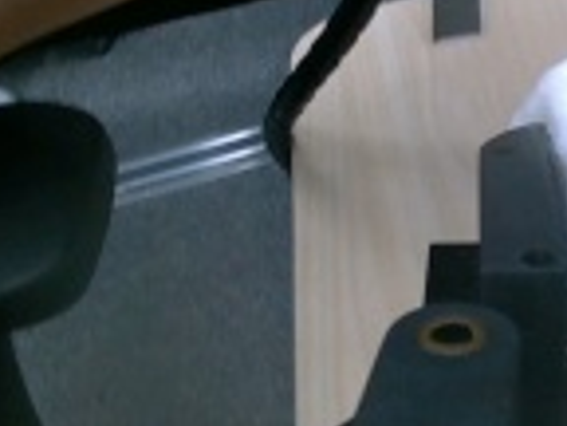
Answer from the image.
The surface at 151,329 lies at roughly 1.195m from the camera.
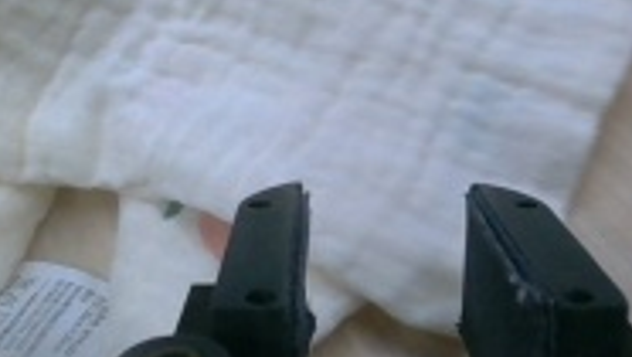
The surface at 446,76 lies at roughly 0.134m from the camera.
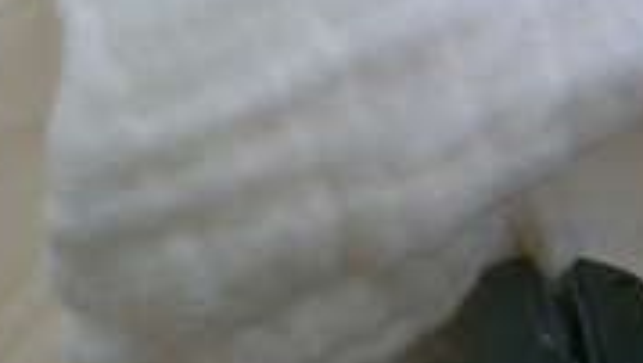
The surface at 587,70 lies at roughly 0.086m from the camera.
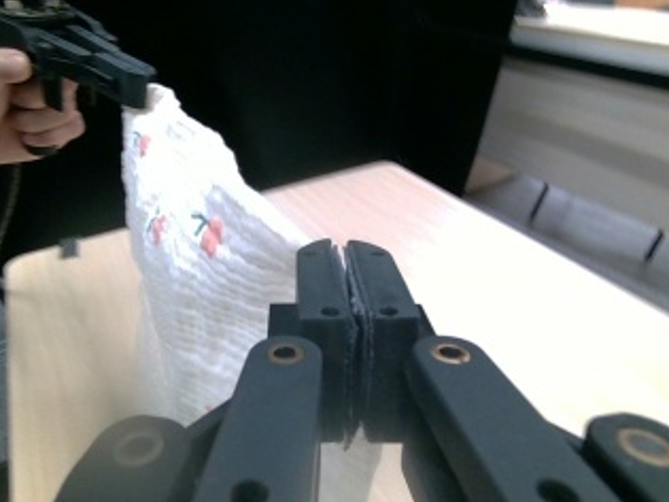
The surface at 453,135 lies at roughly 1.421m from the camera.
